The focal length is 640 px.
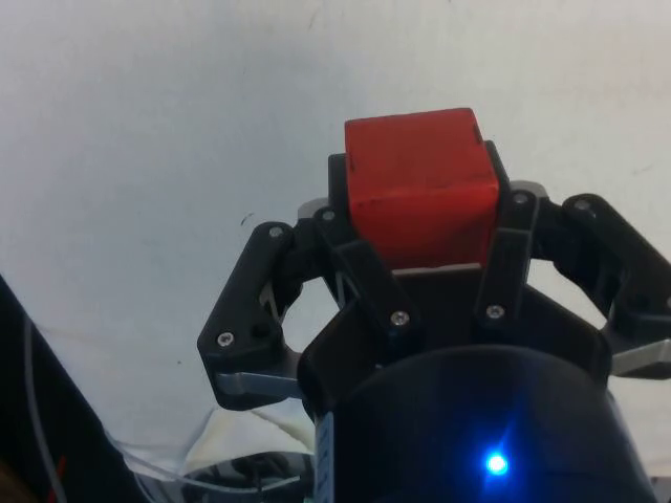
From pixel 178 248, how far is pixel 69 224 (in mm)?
86

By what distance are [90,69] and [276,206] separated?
0.529 feet

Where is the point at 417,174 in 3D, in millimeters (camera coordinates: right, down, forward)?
(23, -25, 182)

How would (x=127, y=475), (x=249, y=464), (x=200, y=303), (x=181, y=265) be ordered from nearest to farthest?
(x=181, y=265)
(x=200, y=303)
(x=249, y=464)
(x=127, y=475)

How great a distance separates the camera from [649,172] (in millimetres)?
474

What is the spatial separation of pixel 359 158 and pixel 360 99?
253 mm

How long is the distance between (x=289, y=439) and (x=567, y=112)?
0.446 metres

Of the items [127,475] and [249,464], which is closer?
[249,464]

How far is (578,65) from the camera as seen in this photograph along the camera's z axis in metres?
0.414

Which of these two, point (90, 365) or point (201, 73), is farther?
point (90, 365)

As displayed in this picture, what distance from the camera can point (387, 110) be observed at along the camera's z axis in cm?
43.9

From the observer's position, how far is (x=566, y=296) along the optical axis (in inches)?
22.45

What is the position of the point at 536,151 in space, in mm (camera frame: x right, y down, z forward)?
(143, -80, 461)

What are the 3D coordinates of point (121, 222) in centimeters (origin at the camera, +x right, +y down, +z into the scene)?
(-17.3, -3.2, 51.3)

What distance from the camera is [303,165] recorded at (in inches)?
18.52

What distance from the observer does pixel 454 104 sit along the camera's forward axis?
1.426 ft

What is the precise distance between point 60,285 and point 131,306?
63 millimetres

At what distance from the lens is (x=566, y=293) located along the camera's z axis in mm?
568

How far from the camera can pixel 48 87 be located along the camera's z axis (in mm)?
426

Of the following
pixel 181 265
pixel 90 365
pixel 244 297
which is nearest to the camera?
pixel 244 297

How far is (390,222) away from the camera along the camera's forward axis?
0.182m

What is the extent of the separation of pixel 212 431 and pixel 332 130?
16.63 inches

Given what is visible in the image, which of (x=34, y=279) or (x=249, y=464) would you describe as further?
(x=249, y=464)
